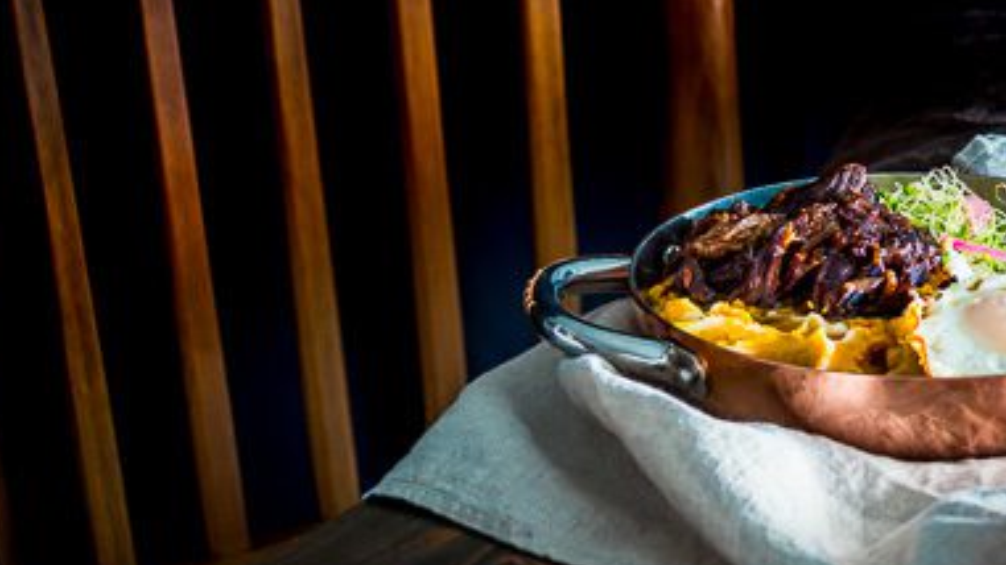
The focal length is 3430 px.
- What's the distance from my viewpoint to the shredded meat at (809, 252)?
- Roughly 127 cm from the viewpoint.
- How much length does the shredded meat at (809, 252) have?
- around 10 cm
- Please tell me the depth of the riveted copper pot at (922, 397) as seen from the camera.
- Estimated at 118 cm.
